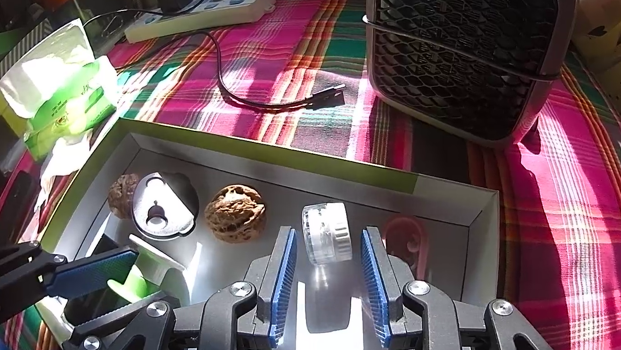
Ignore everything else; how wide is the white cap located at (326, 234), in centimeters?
roughly 1.8 cm
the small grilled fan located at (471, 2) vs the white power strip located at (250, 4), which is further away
the white power strip
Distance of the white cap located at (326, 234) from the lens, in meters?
roughly 0.108 m
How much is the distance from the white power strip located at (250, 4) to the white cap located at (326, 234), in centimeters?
roughly 29.6 cm
